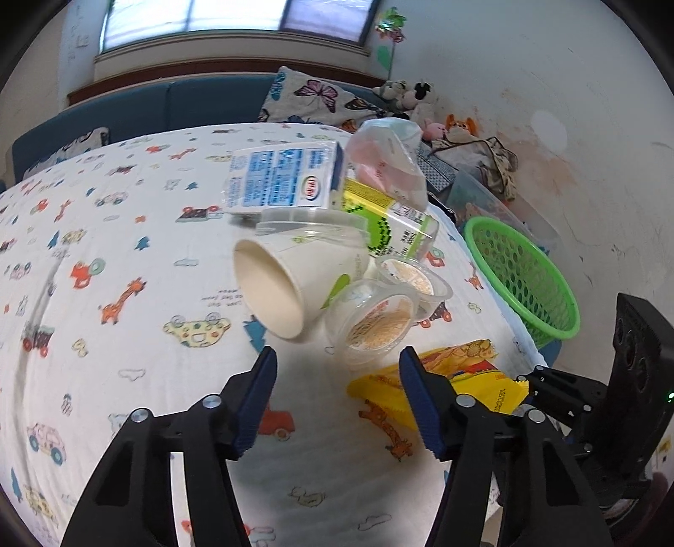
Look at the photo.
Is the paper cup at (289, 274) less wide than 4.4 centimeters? No
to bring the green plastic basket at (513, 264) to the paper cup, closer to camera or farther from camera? Closer
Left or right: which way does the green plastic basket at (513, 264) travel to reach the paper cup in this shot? Left
